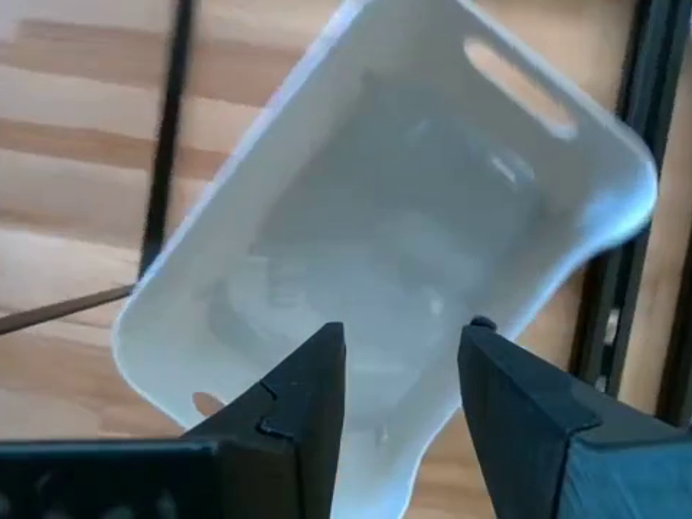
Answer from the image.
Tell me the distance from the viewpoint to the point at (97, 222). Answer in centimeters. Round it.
27 centimeters
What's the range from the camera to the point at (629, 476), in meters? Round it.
0.05 meters
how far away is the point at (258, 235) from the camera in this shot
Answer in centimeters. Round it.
27 centimeters
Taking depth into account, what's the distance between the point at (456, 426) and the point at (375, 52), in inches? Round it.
8 inches
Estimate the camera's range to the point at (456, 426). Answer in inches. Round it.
11 inches
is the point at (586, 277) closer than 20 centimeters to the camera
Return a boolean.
false
